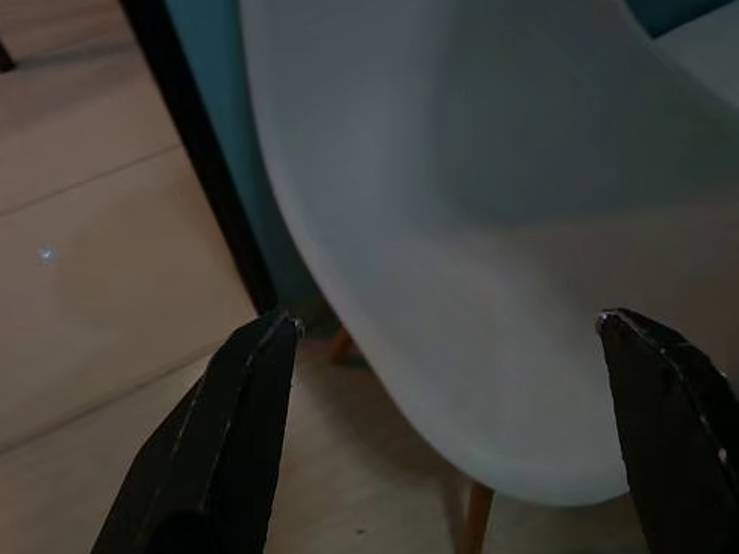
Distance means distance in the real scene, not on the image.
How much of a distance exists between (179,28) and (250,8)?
0.13 m

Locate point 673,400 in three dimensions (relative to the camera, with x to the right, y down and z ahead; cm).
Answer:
(4.1, 1.7, 8.1)

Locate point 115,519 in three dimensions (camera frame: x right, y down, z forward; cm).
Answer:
(-2.7, 2.6, 6.9)

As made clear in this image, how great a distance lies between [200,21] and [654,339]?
0.56 meters

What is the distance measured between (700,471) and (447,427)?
338 millimetres

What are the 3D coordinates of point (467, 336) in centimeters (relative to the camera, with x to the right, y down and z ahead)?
(7.1, 4.3, 44.7)

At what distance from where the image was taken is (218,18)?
0.56m

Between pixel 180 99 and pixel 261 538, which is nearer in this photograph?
pixel 261 538

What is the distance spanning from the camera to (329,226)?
1.637ft

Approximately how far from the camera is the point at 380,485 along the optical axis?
32.45 inches

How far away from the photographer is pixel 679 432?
7.9 centimetres

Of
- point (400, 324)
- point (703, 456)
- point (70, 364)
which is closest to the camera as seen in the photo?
point (703, 456)

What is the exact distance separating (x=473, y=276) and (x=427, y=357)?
81 millimetres

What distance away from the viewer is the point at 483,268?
482 mm

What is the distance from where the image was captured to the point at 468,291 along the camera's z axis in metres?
0.47

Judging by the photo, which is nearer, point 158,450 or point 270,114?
point 158,450

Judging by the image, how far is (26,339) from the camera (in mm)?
984

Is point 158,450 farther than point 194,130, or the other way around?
point 194,130

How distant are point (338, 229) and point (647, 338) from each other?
1.362 feet

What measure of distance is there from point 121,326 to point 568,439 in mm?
775

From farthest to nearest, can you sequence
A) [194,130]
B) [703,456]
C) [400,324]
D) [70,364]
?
1. [70,364]
2. [194,130]
3. [400,324]
4. [703,456]

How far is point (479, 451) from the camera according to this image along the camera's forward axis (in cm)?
39.1

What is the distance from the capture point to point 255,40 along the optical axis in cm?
47.4
